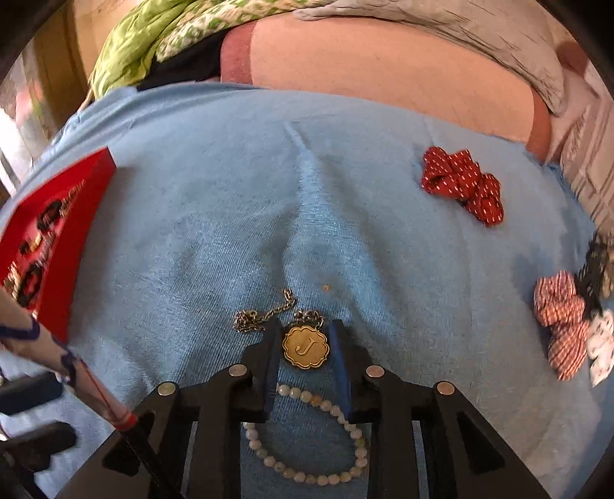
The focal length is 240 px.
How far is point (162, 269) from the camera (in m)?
0.147
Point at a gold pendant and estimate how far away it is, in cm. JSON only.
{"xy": [306, 345], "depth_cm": 11.9}
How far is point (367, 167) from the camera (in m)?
0.208
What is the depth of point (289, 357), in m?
0.116
